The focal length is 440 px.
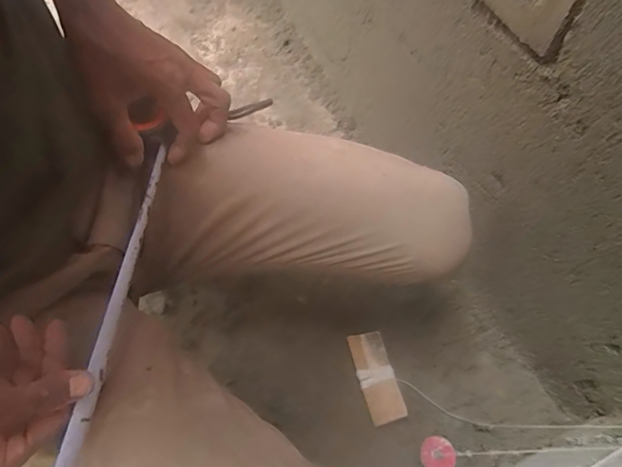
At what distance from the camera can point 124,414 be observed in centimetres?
37.0

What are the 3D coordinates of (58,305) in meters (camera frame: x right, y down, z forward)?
(-0.227, 0.065, 0.397)

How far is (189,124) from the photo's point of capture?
41.8 centimetres

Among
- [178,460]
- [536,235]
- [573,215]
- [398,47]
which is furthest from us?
[398,47]

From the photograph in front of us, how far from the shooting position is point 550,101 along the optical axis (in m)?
0.424

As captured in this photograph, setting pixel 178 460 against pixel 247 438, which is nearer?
pixel 178 460

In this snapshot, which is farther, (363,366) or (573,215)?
(363,366)

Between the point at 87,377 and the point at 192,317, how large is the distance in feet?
1.192

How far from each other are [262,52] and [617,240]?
32.35 inches

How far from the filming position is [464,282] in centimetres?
70.6

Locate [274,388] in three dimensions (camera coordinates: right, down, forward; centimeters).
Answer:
(-5.4, 22.9, 65.2)

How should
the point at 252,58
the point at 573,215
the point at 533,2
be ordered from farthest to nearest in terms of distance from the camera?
the point at 252,58 → the point at 573,215 → the point at 533,2

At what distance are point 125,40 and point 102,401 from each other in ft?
1.003

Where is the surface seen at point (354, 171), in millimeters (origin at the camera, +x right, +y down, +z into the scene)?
(44, -63, 450)

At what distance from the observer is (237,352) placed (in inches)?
26.70

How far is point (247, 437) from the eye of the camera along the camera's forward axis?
0.408 m

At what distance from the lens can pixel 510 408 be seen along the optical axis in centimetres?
61.7

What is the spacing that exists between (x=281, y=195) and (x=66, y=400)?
25.3 cm

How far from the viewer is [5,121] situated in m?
0.285

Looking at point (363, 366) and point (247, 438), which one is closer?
point (247, 438)

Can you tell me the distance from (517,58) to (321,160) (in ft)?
0.730

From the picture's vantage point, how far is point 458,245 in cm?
43.6

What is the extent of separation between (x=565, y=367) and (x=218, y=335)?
48.4 cm
